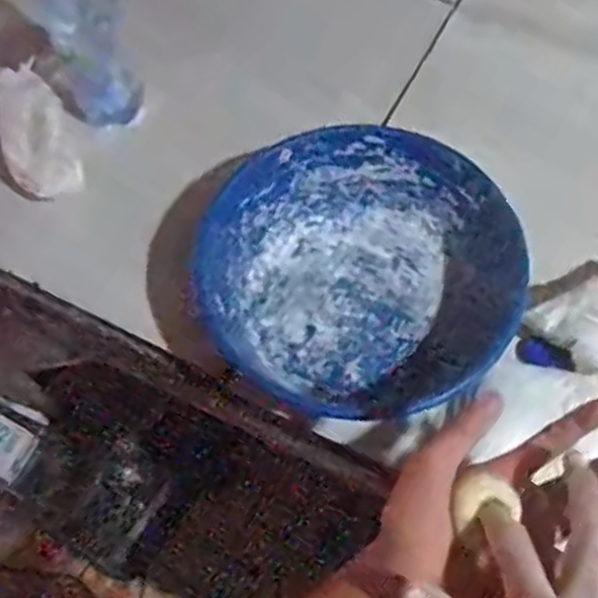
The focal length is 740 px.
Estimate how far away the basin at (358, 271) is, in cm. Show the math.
Edge pixels: (189, 271), (529, 271)
Physical size ≈ 28.8 cm
Size in pixels = 529 - 189 = 340 px
Distance = focal length * physical size / size in pixels = 740 * 28.8 / 340 = 62.7 cm
